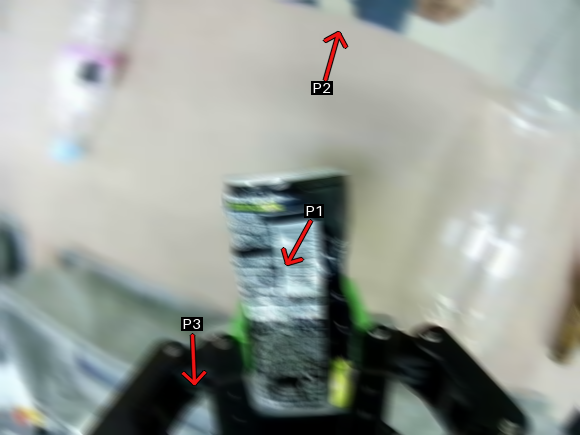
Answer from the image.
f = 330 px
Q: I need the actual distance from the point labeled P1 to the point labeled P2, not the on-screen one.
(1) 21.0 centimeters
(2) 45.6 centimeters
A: 1
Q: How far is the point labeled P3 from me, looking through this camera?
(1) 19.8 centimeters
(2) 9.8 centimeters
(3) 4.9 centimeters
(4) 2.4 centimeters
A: 2
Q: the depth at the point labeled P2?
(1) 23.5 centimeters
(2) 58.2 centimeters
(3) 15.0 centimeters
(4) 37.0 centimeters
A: 1
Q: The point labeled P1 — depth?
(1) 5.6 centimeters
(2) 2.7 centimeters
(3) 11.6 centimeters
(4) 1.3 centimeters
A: 3
